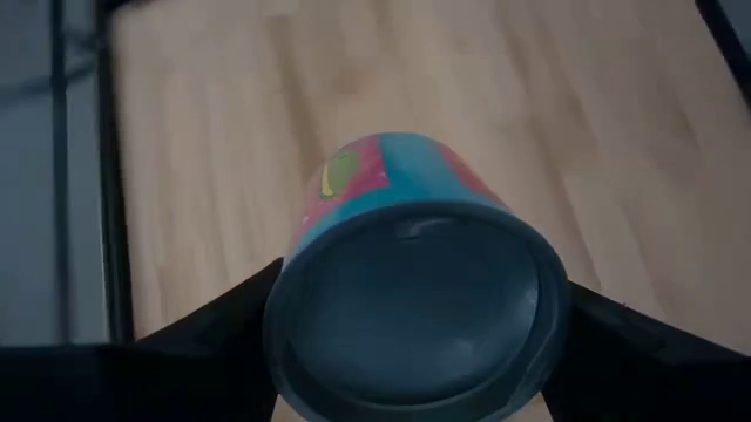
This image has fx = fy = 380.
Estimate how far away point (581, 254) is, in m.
0.390
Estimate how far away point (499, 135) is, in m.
0.432
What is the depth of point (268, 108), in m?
0.488
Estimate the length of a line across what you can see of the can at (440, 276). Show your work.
Actual span: about 6.0 cm
Opposite edges: (281, 276), (566, 276)
Span in the image = 566 - 281 = 285 px
